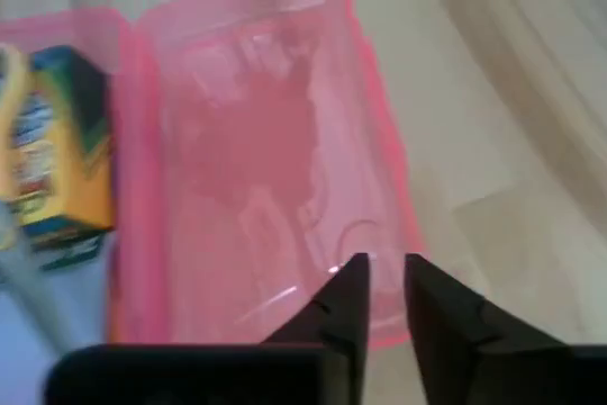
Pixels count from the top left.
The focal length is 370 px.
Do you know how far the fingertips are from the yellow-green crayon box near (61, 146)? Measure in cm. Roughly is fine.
About 18 centimeters from the yellow-green crayon box near (61, 146).

